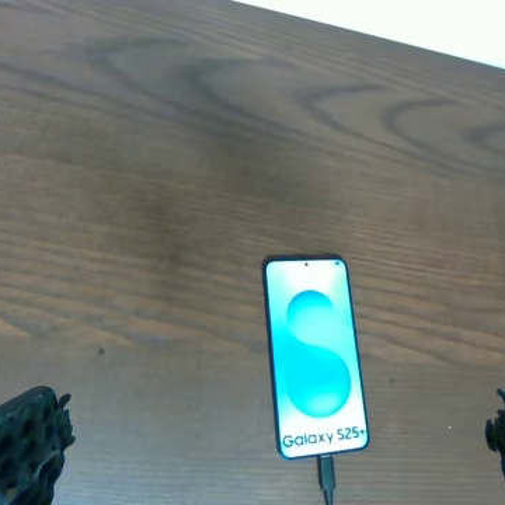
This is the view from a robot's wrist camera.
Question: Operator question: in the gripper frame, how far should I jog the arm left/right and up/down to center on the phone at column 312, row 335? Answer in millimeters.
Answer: Right: 29 millimeters, down: 153 millimeters

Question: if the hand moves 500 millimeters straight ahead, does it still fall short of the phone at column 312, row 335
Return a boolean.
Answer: False

